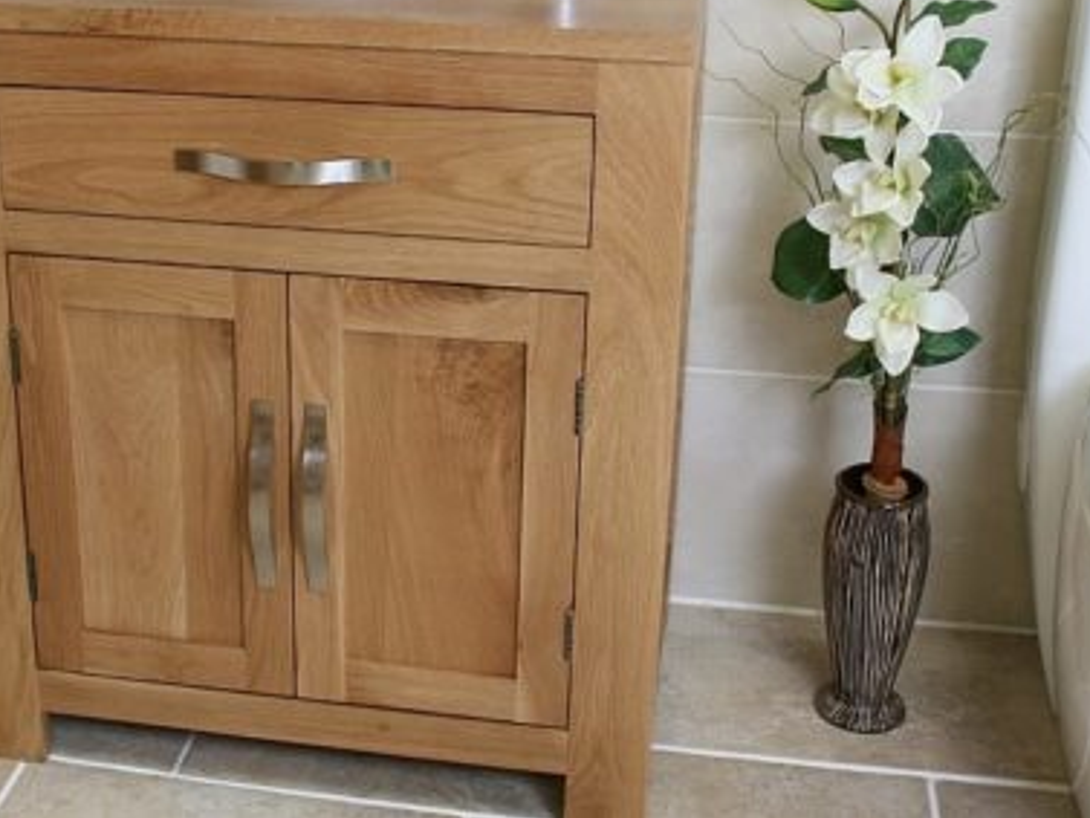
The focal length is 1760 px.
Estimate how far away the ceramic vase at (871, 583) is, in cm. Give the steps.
Edges: (868, 463), (854, 733)
Actual size ≈ 26.6 cm
Size in the image = √((868 - 854)² + (733 - 463)²) = 270 px
Distance = focal length × actual size / size in the image = 1760 × 26.6 / 270 = 173.4 cm
